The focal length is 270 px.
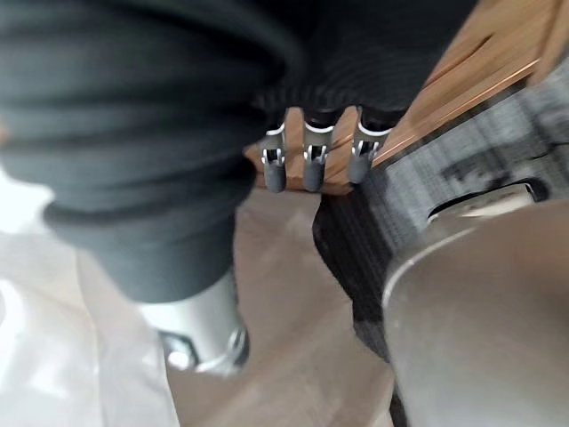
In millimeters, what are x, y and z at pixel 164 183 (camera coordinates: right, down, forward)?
(-25, -9, 60)

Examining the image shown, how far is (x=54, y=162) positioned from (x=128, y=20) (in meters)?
0.032

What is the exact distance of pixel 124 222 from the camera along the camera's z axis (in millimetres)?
63

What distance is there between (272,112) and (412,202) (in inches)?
29.30

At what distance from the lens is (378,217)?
2.535 ft

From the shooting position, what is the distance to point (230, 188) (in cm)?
6.8

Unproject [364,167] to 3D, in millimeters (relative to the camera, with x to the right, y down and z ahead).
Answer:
(50, -33, 155)

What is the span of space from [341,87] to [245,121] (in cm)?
2.9

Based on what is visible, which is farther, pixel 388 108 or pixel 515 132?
pixel 515 132

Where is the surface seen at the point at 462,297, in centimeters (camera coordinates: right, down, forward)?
(9.8, 3.9, 14.2)

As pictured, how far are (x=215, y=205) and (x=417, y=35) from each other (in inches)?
2.39

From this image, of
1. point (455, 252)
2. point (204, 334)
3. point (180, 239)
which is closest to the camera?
point (180, 239)

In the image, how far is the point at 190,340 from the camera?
10.0 cm

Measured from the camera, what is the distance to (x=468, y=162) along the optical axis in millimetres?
636

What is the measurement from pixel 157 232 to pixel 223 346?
0.062m

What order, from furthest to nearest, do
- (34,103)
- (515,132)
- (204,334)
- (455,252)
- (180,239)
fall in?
(515,132) > (455,252) > (204,334) > (180,239) > (34,103)

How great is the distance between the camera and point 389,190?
75.7 cm

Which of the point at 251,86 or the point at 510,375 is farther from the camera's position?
the point at 510,375

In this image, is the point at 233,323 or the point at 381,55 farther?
the point at 233,323

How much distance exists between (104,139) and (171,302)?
0.055 meters

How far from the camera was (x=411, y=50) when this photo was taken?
6.3cm

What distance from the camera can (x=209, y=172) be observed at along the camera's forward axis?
64 millimetres

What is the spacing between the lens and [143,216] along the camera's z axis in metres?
0.063
